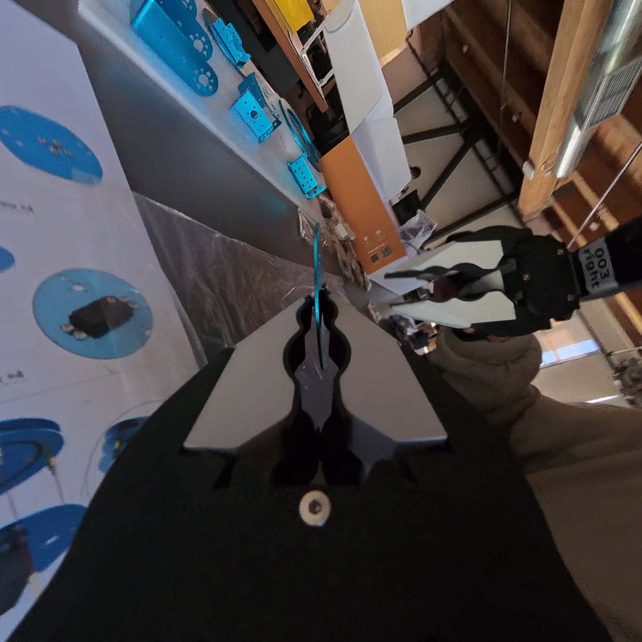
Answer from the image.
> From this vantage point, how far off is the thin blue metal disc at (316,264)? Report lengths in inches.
around 4.9 inches
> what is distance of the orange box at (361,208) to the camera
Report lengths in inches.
around 21.0 inches
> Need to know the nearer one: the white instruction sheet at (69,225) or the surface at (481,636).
the surface at (481,636)
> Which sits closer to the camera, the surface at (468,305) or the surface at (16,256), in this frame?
the surface at (16,256)
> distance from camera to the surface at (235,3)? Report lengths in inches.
around 34.5 inches
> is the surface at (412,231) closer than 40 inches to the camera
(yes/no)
yes
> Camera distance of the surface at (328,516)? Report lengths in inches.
around 2.0 inches
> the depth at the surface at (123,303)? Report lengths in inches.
around 4.7 inches
